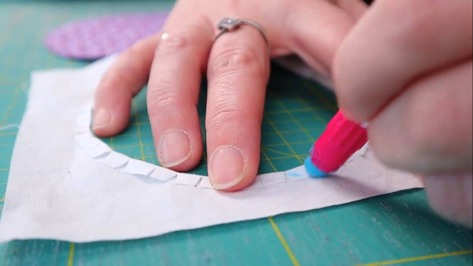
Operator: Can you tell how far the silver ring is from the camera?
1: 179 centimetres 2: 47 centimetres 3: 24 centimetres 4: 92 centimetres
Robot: 3
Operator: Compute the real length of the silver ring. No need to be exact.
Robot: 2 centimetres.
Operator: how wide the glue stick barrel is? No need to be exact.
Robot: 1 centimetre.
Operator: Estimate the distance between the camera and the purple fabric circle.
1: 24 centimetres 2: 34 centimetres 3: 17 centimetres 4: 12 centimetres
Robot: 2
